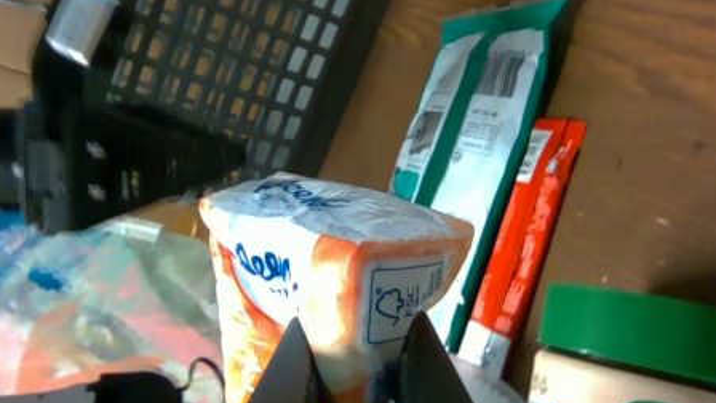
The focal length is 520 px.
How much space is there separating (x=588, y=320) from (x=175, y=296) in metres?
1.004

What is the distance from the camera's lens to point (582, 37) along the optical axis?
296 millimetres

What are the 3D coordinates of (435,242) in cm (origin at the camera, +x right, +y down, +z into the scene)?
(1.1, 0.6, 7.6)

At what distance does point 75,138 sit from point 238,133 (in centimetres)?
30.9

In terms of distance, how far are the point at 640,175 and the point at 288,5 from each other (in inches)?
15.38

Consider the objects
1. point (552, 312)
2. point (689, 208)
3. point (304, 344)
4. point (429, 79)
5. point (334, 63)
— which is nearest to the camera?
point (304, 344)

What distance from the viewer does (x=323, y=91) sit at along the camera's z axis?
22.53 inches

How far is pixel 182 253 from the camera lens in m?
1.030

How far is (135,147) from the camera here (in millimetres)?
258

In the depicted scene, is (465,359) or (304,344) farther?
(465,359)

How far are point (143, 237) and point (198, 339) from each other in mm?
263

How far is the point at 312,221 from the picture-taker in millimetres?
83

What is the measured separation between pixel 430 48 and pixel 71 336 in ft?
3.060

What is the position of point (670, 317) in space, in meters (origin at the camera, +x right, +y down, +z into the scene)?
(0.094, 0.035, 0.159)

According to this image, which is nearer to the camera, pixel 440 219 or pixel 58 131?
pixel 440 219

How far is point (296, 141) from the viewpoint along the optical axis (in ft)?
1.918

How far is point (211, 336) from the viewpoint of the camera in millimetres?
1117

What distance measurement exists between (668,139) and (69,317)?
106.8 centimetres

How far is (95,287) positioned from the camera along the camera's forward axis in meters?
1.000

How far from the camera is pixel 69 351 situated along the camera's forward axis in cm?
102.6

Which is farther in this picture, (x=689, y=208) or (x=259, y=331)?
(x=689, y=208)

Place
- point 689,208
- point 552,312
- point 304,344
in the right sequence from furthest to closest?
point 689,208 > point 552,312 > point 304,344

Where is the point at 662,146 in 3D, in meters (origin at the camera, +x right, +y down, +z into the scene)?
(0.139, -0.025, 0.236)
